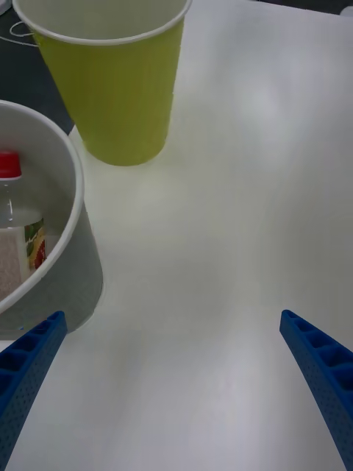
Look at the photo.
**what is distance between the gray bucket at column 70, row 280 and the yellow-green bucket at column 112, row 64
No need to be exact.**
245 millimetres

